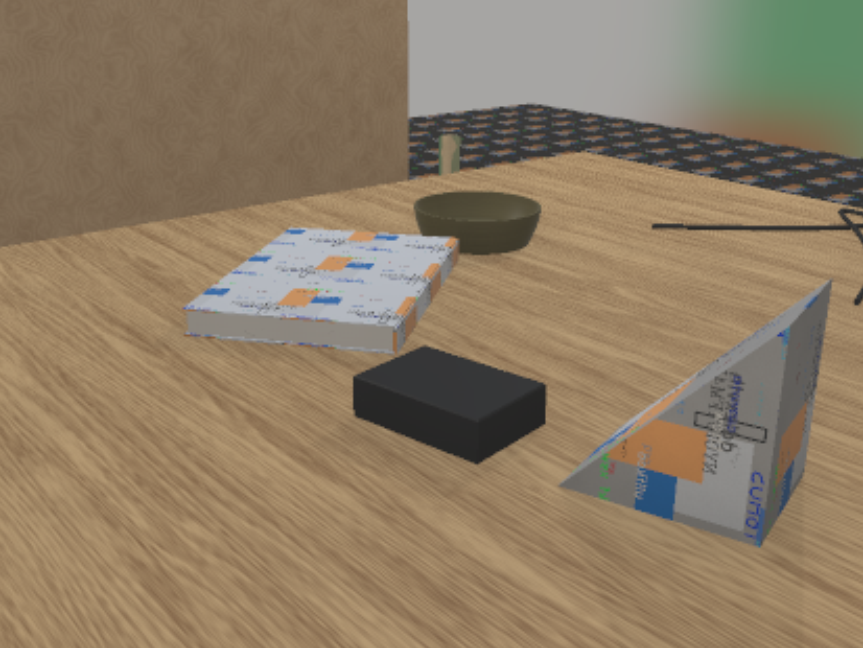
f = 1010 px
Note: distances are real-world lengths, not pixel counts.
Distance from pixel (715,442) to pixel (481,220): 0.43 meters
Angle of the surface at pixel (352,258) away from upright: 90°
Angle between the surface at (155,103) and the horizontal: 90°
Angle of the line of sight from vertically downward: 70°
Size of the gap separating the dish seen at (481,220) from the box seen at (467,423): 0.22 meters
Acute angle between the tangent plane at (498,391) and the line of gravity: 90°
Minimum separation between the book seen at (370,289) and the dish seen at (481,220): 0.01 meters
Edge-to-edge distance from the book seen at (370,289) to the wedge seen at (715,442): 0.13 meters
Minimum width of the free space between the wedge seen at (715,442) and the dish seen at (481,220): 0.27 meters
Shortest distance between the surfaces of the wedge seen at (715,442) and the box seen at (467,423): 0.03 meters
